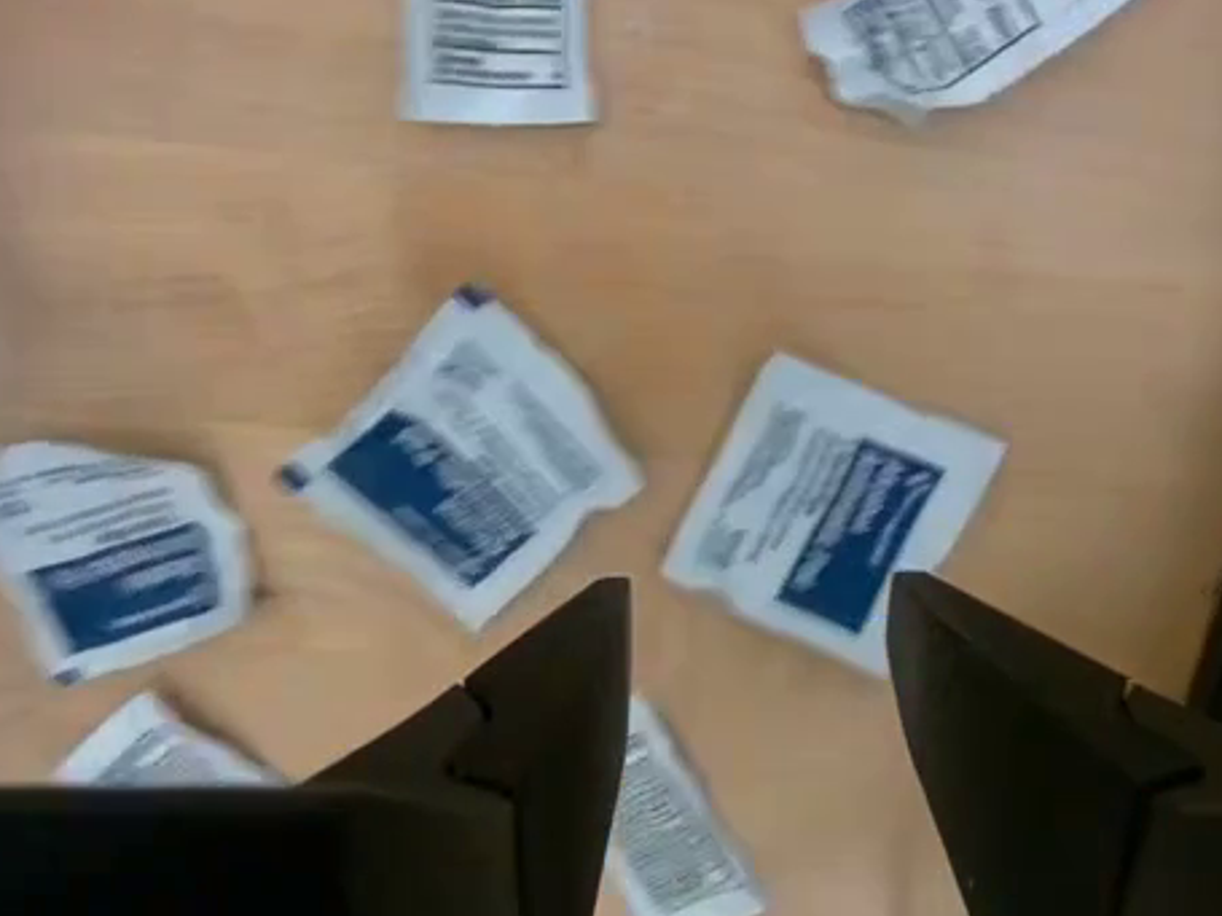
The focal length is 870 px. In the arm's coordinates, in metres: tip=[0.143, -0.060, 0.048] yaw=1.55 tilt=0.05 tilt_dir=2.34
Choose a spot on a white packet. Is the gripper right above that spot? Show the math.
White packet: pixel (844, 484)
Where the gripper would land: (721, 456)
Gap right in the picture ≈ 0.024 m
Gap up in the picture ≈ -0.006 m
Picture right, in the arm's axes = (cos(yaw), sin(yaw)) = (cos(1.55), sin(1.55)) = (0.021, 1.000)
Picture up, in the arm's axes = (-sin(yaw), cos(yaw)) = (-1.000, 0.021)
Move = gap right × picture right + gap up × picture up = 0.024 × (0.021, 1.000) + (-0.006) × (-1.000, 0.021) = (0.007, 0.024) m
New position = tip + move = (0.143, -0.060) + (0.007, 0.024) = (0.150, -0.036) m
Length of the move = √(0.007² + 0.024²) = 0.025 m
Lined up (within 0.02 m)? 0.025 ≥ 0.02, so no
